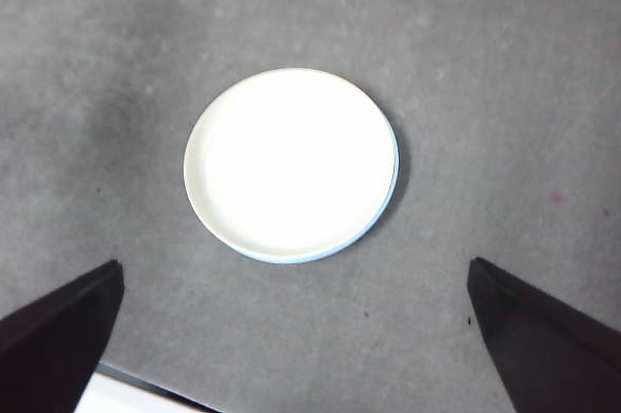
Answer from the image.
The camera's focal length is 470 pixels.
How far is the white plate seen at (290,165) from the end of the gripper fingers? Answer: 35.5 cm from the fingertips.
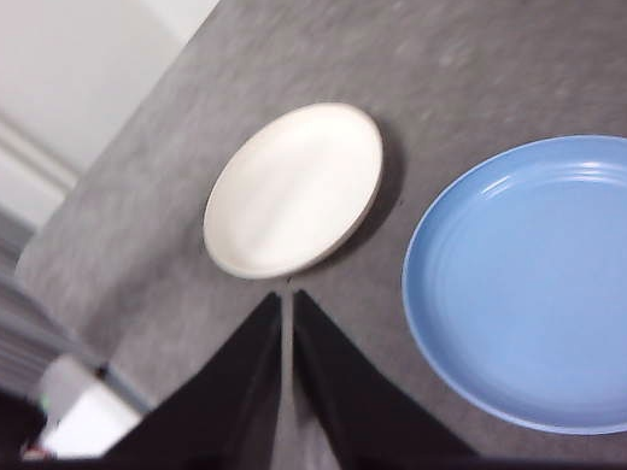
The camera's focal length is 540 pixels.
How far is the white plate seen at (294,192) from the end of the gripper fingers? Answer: 41.8 cm from the fingertips.
